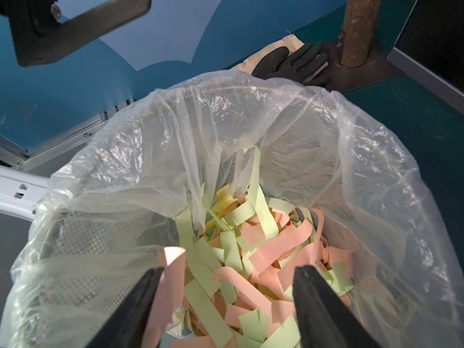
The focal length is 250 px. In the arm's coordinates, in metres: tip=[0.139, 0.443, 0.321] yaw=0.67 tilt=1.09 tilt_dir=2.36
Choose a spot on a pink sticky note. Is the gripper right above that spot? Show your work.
Pink sticky note: at (173, 276)
Going straight down, the gripper lands at: (268, 311)
Offset right in the image: about -0.020 m
Offset up in the image: about 0.002 m
Image right, in the arm's axes = (cos(yaw), sin(yaw)) = (cos(0.67), sin(0.67)) = (0.784, 0.621)
Image up, in the arm's axes = (-sin(yaw), cos(yaw)) = (-0.621, 0.784)
Move = offset right * image right + offset up * image up = -0.020 * (0.784, 0.621) + 0.002 * (-0.621, 0.784) = (-0.017, -0.011) m
Goal = tip + move = (0.139, 0.443) + (-0.017, -0.011) = (0.122, 0.432) m
Distance to move = sqrt((-0.017)^2 + (-0.011)^2) = 0.02025 m
Lined up (within 0.02 m)? 0.02025 >= 0.02, so no
